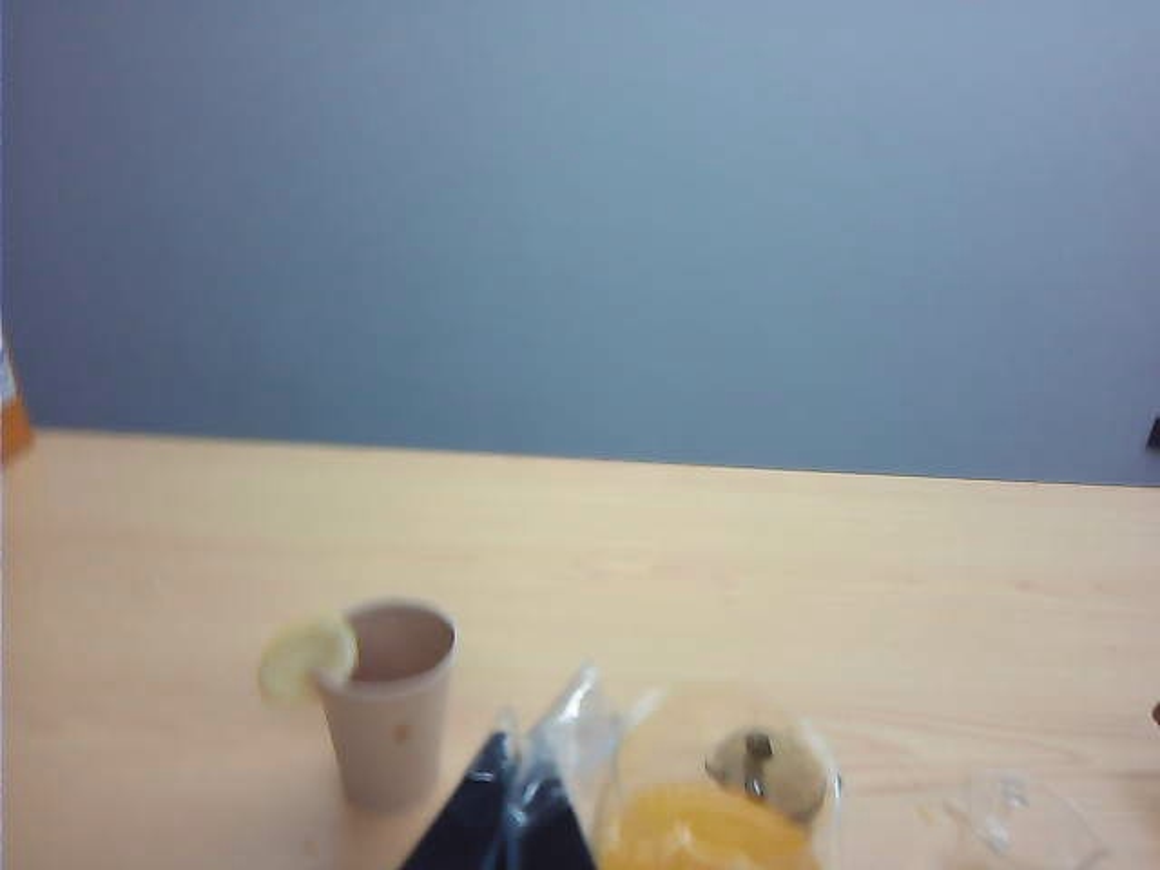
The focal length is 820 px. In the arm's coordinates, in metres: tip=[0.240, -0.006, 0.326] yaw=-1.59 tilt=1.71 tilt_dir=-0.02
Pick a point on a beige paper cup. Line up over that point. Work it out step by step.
Beige paper cup: at (390, 698)
Where the gripper would land: below the picture
Error right in the picture ≈ -0.089 m
Error up in the picture ≈ 0.258 m
Picture right, in the arm's axes = (cos(yaw), sin(yaw)) = (cos(-1.59), sin(-1.59)) = (-0.019, -1.000)
Picture up, in the arm's axes = (-sin(yaw), cos(yaw)) = (1.000, -0.019)
Move = error right × picture right + error up × picture up = -0.089 × (-0.019, -1.000) + 0.258 × (1.000, -0.019) = (0.260, 0.084) m
Goal = tip + move = (0.240, -0.006) + (0.260, 0.084) = (0.500, 0.078) m
Length of the move = √(0.260² + 0.084²) = 0.273 m
Lined up to begin with (within 0.02 m)? 0.273 ≥ 0.02, so no
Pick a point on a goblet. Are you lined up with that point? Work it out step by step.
Goblet: at (716, 805)
Where the gripper would land: below the picture
Error right in the picture ≈ 0.052 m
Error up in the picture ≈ 0.142 m
Picture right, in the arm's axes = (cos(yaw), sin(yaw)) = (cos(-1.59), sin(-1.59)) = (-0.019, -1.000)
Picture up, in the arm's axes = (-sin(yaw), cos(yaw)) = (1.000, -0.019)
Move = error right × picture right + error up × picture up = 0.052 × (-0.019, -1.000) + 0.142 × (1.000, -0.019) = (0.141, -0.055) m
Goal = tip + move = (0.240, -0.006) + (0.141, -0.055) = (0.381, -0.061) m
Length of the move = √(0.141² + (-0.055)²) = 0.151 m
Lined up (within 0.02 m)? 0.151 ≥ 0.02, so no
